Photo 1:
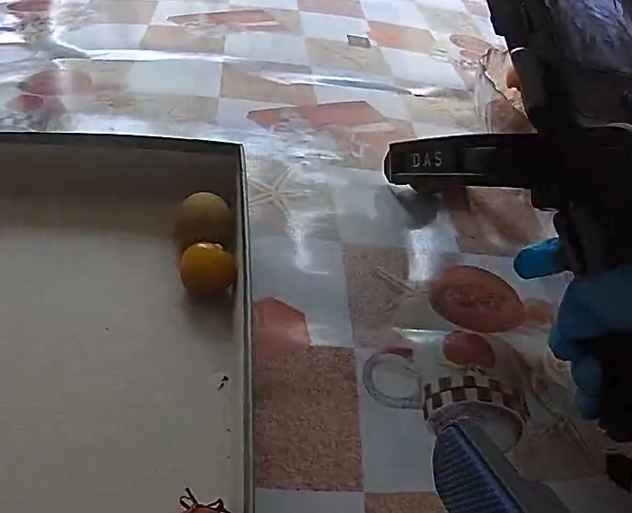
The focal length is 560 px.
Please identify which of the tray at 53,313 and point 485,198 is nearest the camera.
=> tray at 53,313
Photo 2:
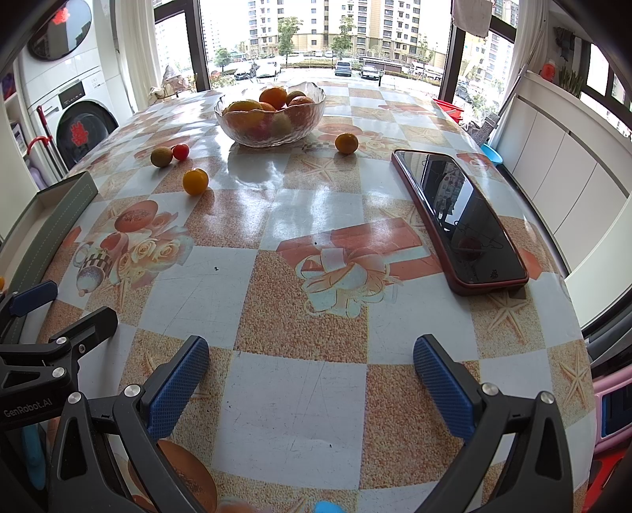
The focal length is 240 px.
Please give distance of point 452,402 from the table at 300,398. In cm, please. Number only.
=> 6.5
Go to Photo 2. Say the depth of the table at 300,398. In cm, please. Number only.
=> 10.0
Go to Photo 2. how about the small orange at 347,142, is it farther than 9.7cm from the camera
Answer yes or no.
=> yes
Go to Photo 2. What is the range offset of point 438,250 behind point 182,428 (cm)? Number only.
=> 5.7
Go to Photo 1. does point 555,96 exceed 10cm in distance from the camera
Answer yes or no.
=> yes
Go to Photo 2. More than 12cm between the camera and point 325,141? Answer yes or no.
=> yes
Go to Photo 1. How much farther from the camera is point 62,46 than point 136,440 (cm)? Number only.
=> 20.3
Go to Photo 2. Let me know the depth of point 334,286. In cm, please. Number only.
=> 13.4
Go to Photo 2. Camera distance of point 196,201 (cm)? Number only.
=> 18.3
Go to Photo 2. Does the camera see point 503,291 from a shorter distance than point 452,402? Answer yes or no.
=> no
